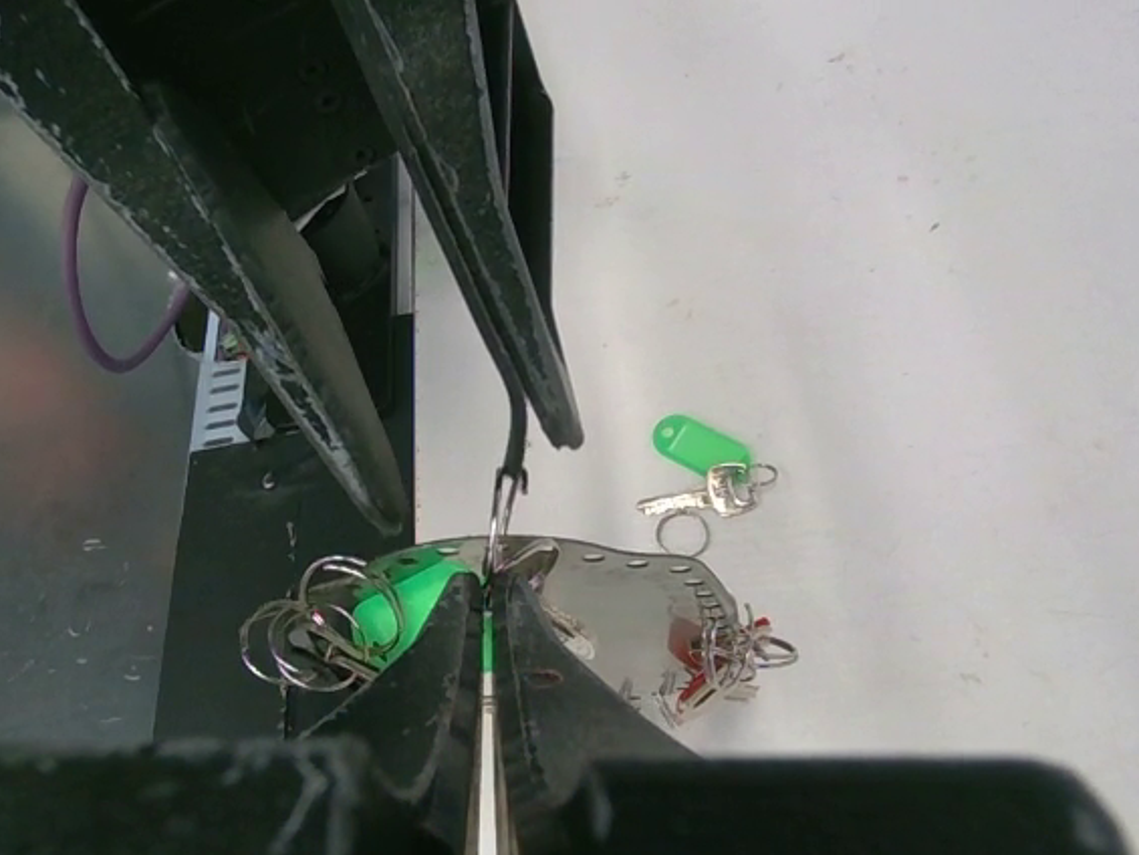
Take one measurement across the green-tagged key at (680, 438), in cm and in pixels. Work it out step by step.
Physical size ≈ 3.8 cm
Opposite edges: (655, 426), (728, 462)
Size in pixels = sqrt((728 - 655)^2 + (462 - 426)^2) = 81 px
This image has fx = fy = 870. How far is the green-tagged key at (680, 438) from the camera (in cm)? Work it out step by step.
Depth = focal length * physical size / size in pixels = 870 * 3.8 / 81 = 40.8 cm
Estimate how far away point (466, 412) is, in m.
0.45
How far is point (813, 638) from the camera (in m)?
0.36
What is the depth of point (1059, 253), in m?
0.41
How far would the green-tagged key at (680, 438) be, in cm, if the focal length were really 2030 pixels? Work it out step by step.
Depth = focal length * physical size / size in pixels = 2030 * 3.8 / 81 = 95.2 cm
